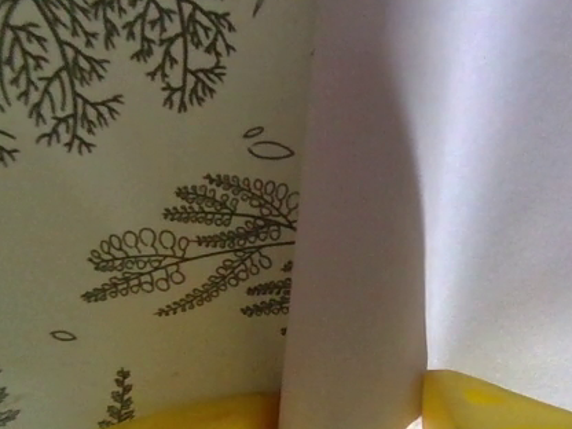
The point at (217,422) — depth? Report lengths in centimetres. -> Roughly 7.5 cm
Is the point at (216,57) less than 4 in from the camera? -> Yes
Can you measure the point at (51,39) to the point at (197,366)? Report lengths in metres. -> Roughly 0.050 m
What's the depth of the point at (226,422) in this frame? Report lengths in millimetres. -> Roughly 75 mm
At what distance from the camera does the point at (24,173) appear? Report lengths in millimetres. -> Roughly 71 mm
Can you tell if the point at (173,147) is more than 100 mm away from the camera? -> No
